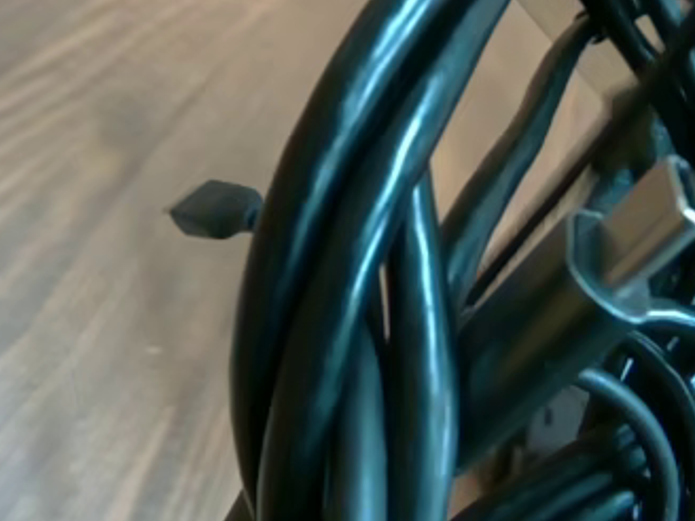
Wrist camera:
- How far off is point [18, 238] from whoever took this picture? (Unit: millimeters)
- Approximately 305 millimeters.
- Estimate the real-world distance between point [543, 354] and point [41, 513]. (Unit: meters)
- Approximately 0.257 meters.
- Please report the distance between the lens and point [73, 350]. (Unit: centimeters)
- Approximately 30.2 centimeters.
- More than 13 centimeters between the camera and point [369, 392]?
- No.
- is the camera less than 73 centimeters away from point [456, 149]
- Yes.
